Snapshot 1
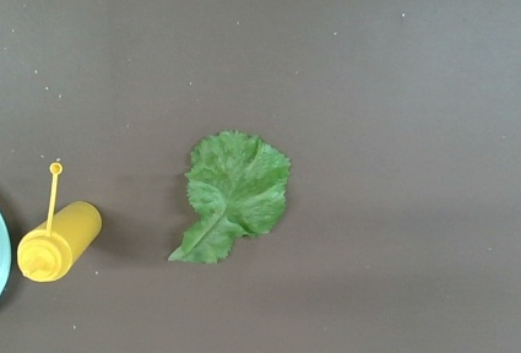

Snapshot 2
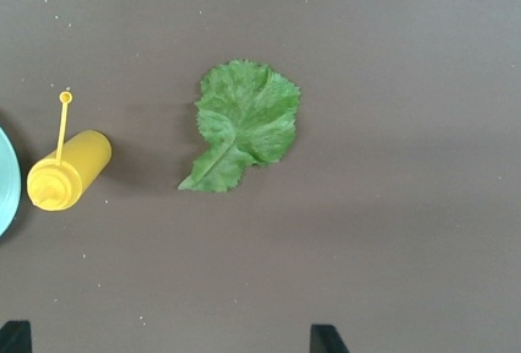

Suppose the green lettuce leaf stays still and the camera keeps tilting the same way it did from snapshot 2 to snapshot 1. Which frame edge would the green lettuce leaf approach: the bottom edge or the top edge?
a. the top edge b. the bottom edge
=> b
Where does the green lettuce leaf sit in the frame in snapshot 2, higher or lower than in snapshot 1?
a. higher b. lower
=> a
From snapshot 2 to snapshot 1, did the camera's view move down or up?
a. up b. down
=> a
